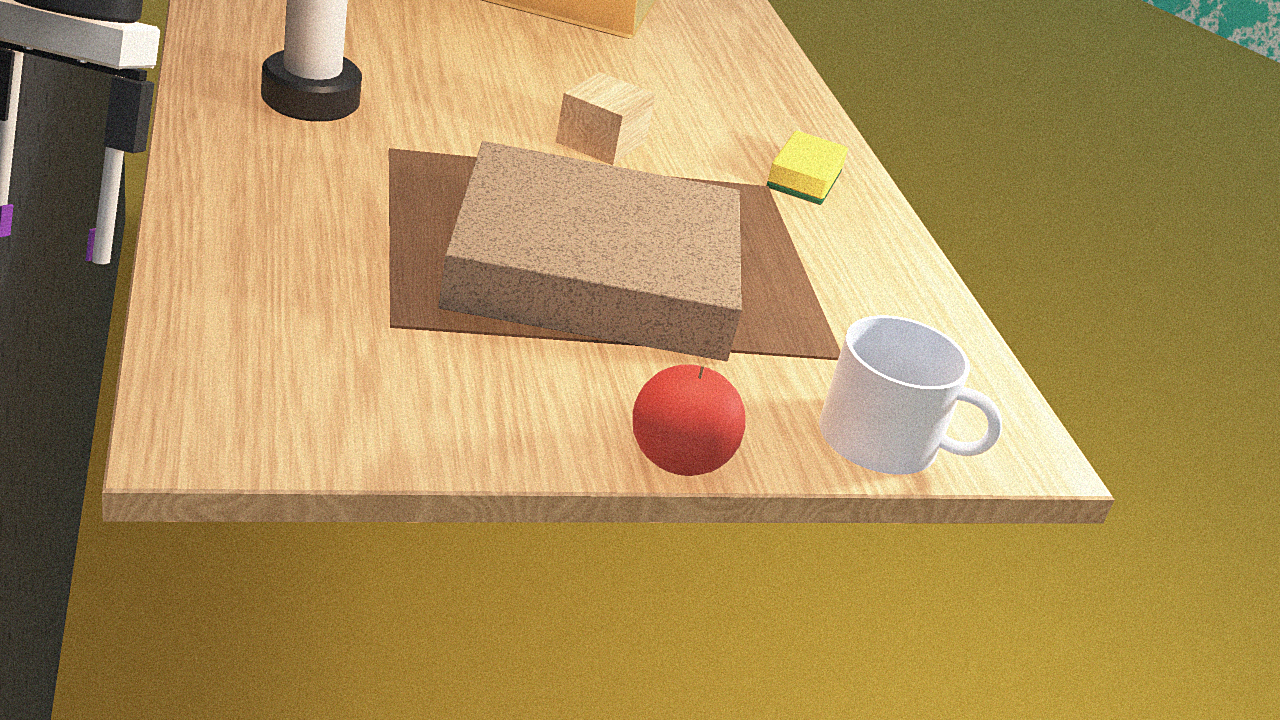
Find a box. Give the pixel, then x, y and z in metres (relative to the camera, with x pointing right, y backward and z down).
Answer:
[597, 252], at (-0.033, -1.129, -0.084)

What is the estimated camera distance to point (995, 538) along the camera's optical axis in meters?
2.014

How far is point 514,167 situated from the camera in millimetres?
1219

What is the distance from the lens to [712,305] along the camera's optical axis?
1.098m

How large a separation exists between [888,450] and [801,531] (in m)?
0.925

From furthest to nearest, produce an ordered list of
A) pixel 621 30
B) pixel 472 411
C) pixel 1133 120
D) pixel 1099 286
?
pixel 1133 120
pixel 1099 286
pixel 621 30
pixel 472 411

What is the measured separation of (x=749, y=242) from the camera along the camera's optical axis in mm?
1291

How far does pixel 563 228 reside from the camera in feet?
3.772

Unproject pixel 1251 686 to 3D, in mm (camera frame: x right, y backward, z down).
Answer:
(784, -1862, 419)

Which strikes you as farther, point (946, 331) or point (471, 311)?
point (946, 331)

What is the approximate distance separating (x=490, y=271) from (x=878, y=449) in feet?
1.037

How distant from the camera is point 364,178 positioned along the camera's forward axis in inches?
49.67

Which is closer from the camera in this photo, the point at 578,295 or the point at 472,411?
the point at 472,411

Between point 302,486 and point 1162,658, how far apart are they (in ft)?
4.387

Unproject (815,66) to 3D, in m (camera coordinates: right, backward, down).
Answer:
(0.402, -3.325, -0.672)

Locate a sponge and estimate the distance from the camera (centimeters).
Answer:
(807, 167), 138.0 centimeters

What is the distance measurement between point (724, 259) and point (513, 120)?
351 millimetres

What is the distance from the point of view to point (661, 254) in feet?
3.757

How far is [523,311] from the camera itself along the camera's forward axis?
1.109m
